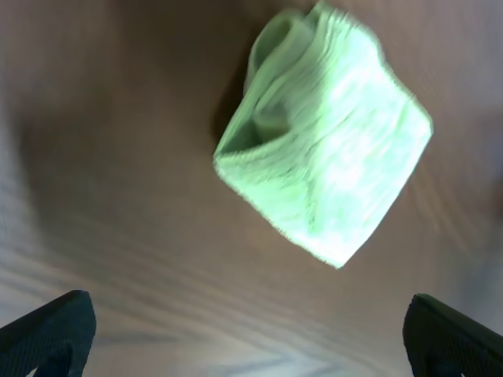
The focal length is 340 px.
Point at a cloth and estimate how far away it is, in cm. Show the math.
Location: (327, 178)
Edges: (262, 214), (377, 42)
Apparent size = √((377 - 262)² + (214 - 42)²) = 207 px
Actual size ≈ 11.9 cm
Distance = focal length · actual size / apparent size = 340 · 11.9 / 207 = 19.5 cm
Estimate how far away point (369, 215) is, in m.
0.24
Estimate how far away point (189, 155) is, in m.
0.19
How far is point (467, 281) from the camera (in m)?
0.49
